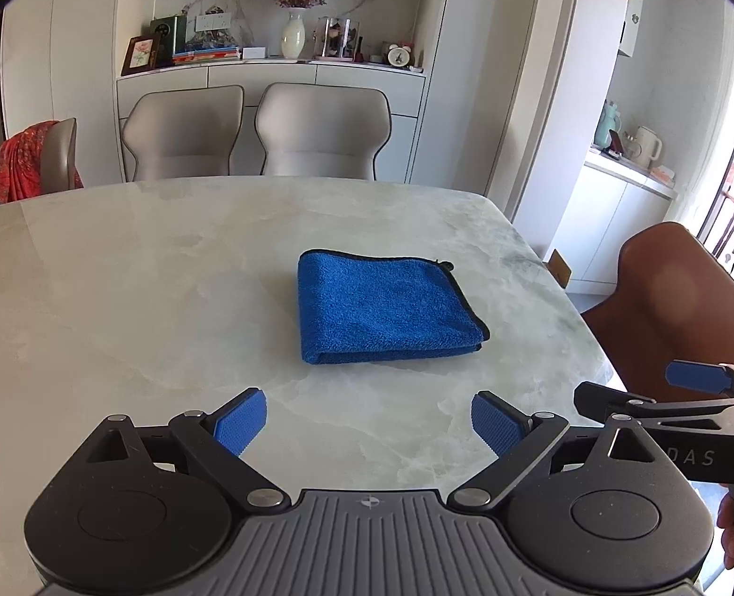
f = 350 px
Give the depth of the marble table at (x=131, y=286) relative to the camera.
14.4 inches
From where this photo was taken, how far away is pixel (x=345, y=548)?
1.8 inches
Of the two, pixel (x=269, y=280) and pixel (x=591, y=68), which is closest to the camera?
Pixel (x=269, y=280)
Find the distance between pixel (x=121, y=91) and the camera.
38.0 inches
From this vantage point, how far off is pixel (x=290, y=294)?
15.6 inches
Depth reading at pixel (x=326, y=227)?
20.5 inches
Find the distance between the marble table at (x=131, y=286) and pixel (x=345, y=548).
17.1 inches
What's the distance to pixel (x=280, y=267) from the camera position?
17.1 inches
